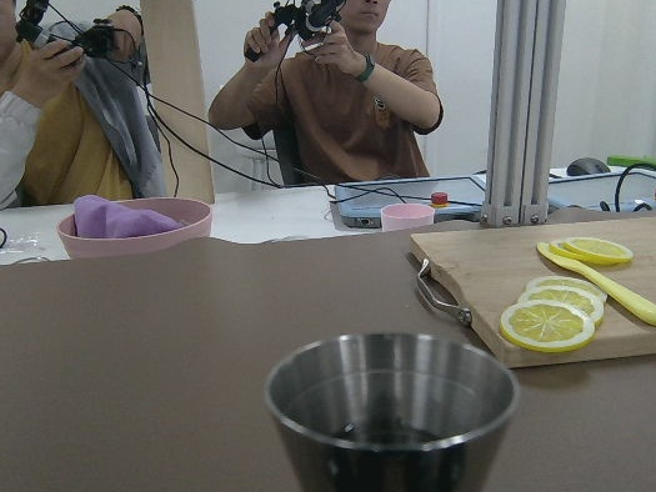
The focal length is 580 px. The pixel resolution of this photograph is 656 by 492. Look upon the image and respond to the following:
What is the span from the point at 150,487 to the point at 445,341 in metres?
0.172

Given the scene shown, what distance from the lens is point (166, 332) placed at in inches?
17.31

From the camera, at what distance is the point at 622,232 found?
1.850 feet

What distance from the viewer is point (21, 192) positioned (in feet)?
4.394

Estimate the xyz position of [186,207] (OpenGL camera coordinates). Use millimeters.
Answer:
(-202, 54, -838)

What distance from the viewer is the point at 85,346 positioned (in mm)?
423

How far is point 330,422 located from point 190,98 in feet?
3.437

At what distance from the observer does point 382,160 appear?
159.6 cm

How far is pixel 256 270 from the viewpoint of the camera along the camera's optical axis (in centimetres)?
55.3

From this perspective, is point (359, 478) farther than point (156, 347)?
No

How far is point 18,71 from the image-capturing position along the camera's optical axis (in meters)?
1.256

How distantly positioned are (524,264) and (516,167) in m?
0.159

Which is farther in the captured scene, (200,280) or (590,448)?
(200,280)

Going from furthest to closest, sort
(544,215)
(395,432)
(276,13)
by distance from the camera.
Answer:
(276,13) > (544,215) > (395,432)

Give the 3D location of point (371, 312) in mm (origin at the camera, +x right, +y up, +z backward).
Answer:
(35, -53, -456)

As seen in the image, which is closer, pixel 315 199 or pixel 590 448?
pixel 590 448

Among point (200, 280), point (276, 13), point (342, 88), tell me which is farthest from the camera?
point (342, 88)

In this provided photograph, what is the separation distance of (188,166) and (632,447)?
1.014m

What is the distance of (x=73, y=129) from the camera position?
1377 millimetres

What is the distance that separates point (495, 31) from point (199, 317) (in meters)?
0.407

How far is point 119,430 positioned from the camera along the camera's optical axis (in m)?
0.327

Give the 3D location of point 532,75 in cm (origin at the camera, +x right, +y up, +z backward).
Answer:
(20.7, 17.3, -59.0)

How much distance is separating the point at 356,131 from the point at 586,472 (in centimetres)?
135.6
